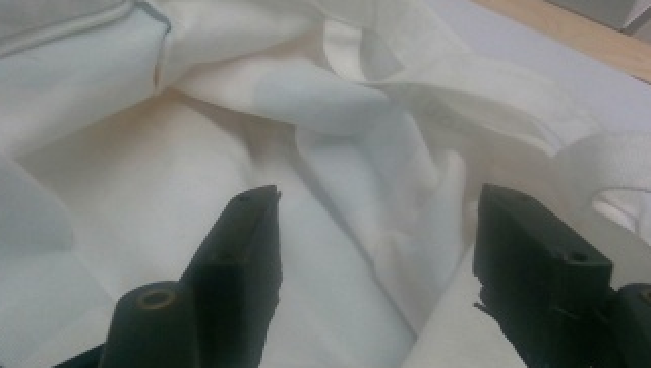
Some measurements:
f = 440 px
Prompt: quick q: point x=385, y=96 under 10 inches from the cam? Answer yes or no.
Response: yes

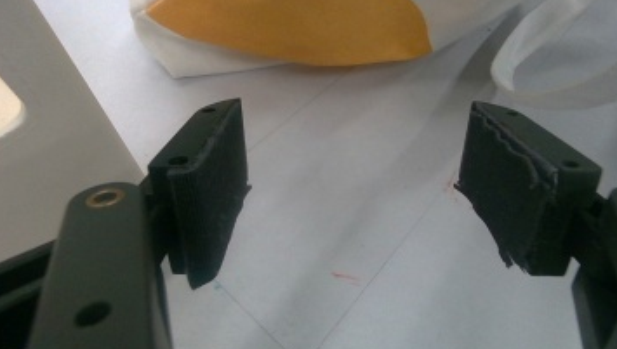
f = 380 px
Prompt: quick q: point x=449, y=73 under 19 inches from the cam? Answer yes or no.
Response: yes

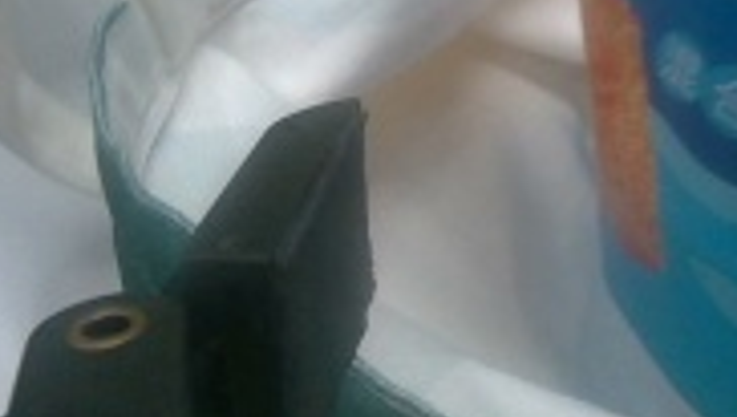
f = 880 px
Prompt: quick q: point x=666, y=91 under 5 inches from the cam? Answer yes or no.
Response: no

